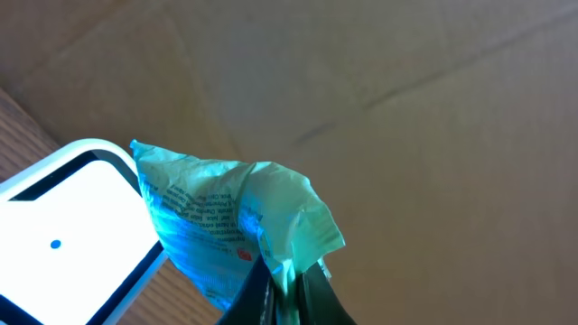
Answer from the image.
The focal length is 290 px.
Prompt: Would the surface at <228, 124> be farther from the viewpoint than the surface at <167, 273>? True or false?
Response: false

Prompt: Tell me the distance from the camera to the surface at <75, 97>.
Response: Estimated at 0.235 m.

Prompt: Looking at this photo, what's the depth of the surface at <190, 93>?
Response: Its depth is about 0.228 m.

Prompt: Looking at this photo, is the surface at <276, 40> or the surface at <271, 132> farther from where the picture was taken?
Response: The surface at <271, 132> sits farther back.

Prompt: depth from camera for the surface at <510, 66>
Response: Looks like 0.200 m.

